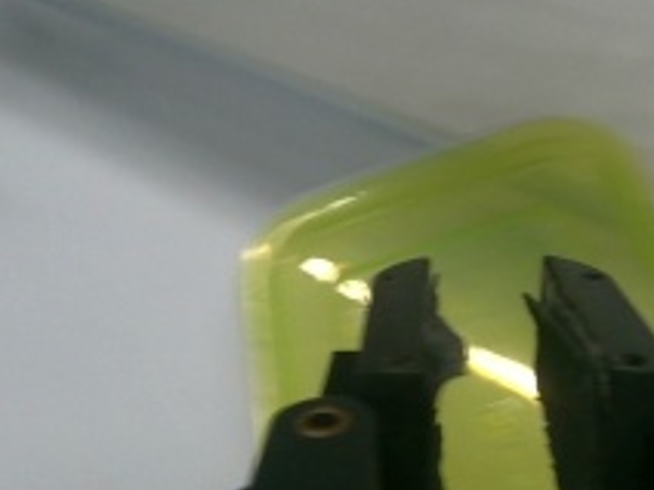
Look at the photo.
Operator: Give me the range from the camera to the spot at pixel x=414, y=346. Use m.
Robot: 0.084 m
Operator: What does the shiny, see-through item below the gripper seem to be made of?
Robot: Translucent plastic
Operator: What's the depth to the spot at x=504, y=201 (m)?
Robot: 0.185 m
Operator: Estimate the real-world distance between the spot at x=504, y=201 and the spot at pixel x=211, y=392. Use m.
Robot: 0.118 m
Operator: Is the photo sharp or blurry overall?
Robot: The photo is rather blurry and soft.
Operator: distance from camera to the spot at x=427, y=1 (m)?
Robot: 0.267 m
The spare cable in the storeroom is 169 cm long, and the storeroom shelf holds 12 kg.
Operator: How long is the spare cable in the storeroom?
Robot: The spare cable is 169 cm long.
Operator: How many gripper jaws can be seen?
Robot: Two
